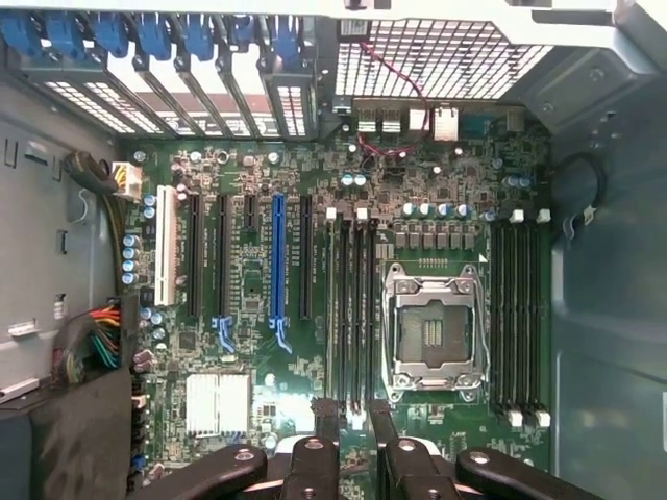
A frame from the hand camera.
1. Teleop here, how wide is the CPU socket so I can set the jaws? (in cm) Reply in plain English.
The CPU socket is roughly 7.7 cm across.
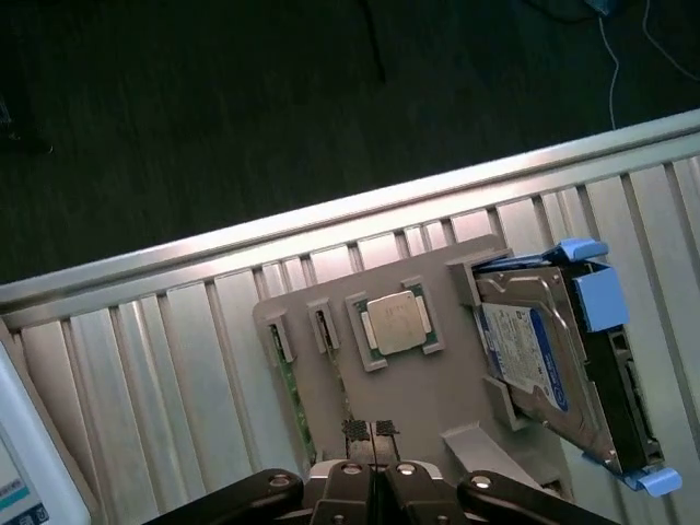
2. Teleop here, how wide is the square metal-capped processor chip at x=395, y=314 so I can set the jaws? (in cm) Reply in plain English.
The square metal-capped processor chip at x=395, y=314 is roughly 3.8 cm across.
